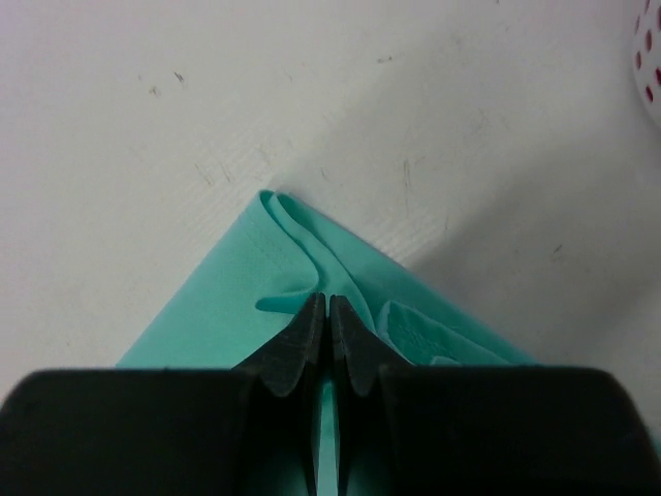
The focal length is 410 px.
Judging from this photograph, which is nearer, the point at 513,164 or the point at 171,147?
the point at 513,164

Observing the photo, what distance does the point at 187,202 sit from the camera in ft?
0.652

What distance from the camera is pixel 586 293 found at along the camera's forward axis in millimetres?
146

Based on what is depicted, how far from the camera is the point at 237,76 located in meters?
0.190

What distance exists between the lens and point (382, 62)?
16.9 cm

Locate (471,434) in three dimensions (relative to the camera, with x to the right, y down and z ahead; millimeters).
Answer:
(11, 14, 30)

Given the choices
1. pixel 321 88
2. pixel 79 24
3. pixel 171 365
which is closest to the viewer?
pixel 321 88

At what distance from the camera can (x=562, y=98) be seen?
148 millimetres

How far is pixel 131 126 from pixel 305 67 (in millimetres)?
98

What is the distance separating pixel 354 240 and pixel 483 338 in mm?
64

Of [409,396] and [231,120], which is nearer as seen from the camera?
[409,396]

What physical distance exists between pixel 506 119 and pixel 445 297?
72mm

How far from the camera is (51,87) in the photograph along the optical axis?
0.745 ft

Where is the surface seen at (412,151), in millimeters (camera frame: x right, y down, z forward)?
(34, -39, 165)

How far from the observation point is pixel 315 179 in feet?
0.585

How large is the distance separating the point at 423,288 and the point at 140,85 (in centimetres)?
17.4

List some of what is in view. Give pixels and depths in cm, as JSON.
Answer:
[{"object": "mint-green t-shirt", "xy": [227, 300], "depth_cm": 19.0}]

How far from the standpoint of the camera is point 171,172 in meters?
0.202
